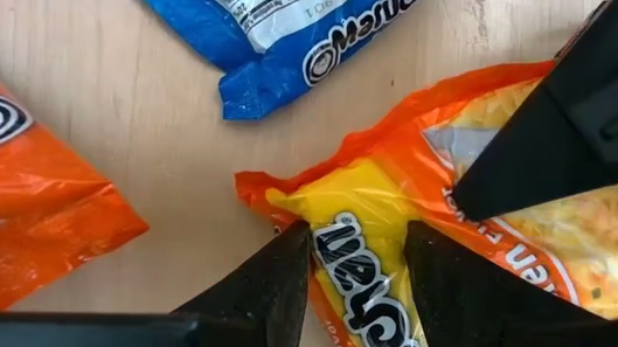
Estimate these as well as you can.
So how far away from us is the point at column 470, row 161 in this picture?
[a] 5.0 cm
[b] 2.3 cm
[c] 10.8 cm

[c] 10.8 cm

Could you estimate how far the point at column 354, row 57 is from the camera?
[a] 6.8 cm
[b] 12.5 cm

[b] 12.5 cm

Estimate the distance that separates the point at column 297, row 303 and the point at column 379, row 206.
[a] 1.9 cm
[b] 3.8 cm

[b] 3.8 cm

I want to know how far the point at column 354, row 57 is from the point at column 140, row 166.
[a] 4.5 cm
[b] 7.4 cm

[b] 7.4 cm

